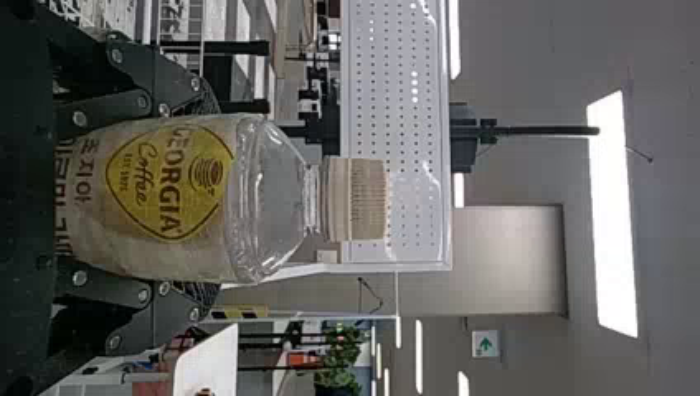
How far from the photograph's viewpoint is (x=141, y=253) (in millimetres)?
109

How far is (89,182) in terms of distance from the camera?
0.358 feet

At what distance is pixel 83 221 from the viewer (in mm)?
110

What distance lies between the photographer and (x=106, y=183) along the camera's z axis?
0.354ft

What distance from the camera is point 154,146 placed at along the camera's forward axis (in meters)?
0.108

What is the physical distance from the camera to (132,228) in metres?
0.107

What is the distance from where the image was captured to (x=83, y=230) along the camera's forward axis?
0.111 meters
